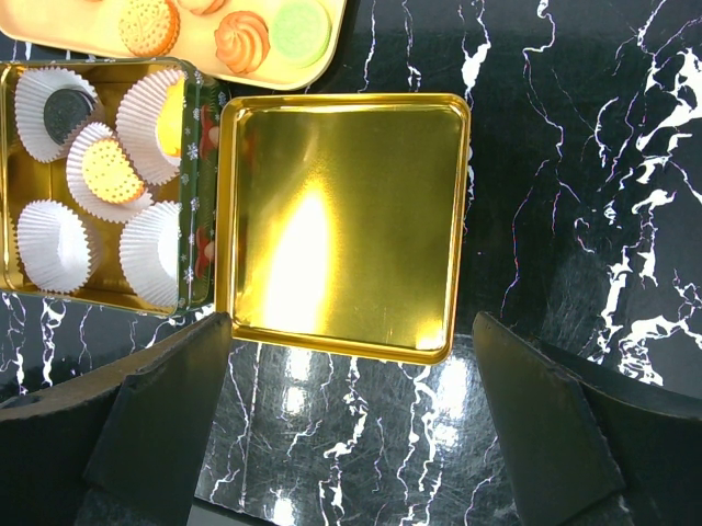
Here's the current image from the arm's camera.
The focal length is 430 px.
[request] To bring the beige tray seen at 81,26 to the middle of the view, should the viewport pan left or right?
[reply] left
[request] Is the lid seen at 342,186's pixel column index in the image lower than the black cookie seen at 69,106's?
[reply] no
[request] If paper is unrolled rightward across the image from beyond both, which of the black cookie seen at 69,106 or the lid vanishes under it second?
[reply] the lid
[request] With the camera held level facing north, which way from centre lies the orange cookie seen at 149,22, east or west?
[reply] west
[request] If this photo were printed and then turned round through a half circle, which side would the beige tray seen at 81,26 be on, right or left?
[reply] right
